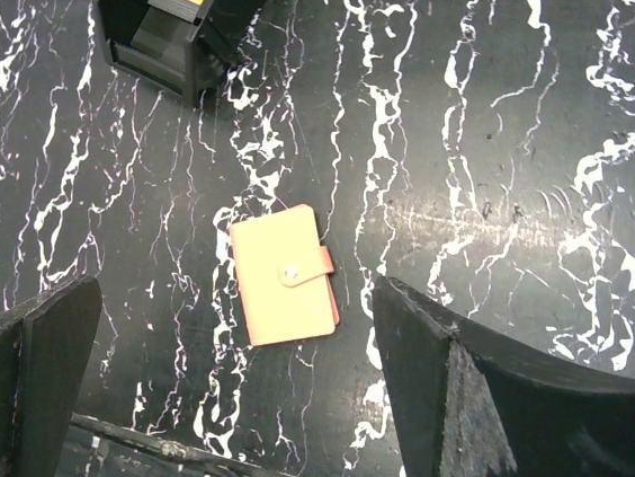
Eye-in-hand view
gripper opening for the leather cover at pixel (283,258)	8.1 centimetres
depth to the leather cover at pixel (283,258)	40.4 centimetres
